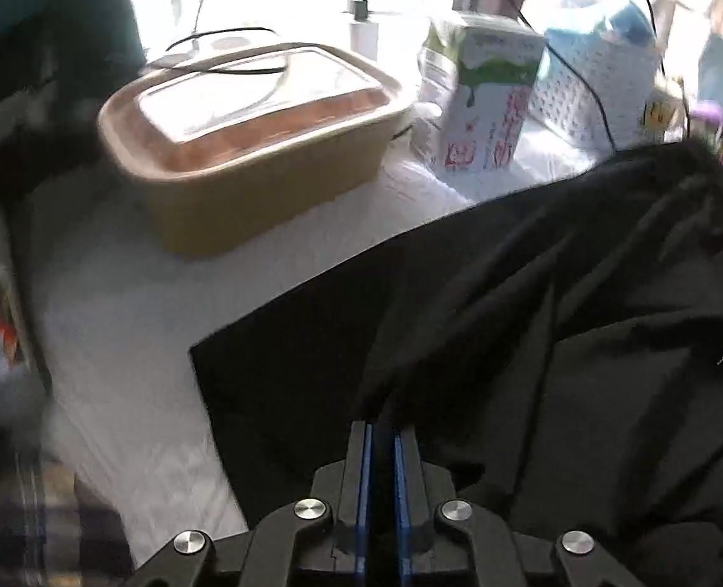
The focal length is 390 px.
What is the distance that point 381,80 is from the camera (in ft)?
0.677

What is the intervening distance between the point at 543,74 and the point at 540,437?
30.8 cm

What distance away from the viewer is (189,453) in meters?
0.125

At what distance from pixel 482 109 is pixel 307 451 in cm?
20.8

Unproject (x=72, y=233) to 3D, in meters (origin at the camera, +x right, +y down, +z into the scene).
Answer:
(-0.184, -0.044, 0.193)

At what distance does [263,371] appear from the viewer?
0.138 metres

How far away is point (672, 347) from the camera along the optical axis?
0.491 feet

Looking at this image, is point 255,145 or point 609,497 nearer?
point 609,497

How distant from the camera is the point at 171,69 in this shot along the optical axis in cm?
18.0

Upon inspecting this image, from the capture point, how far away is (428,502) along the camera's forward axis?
0.258 feet

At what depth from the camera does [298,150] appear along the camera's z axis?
0.157 m

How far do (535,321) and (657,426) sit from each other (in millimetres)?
73

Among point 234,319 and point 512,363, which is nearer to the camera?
point 512,363

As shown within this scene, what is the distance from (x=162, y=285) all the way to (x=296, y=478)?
4.55 inches

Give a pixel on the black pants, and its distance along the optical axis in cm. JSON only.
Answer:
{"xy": [606, 323], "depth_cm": 15.6}

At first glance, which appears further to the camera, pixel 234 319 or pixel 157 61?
pixel 157 61

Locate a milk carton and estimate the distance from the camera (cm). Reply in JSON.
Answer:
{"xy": [480, 90], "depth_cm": 19.6}

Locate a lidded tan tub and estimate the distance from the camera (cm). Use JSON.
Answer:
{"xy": [260, 140], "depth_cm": 15.6}

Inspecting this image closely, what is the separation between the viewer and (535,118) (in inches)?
12.39

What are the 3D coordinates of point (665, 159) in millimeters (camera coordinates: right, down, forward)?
(276, -135, 259)
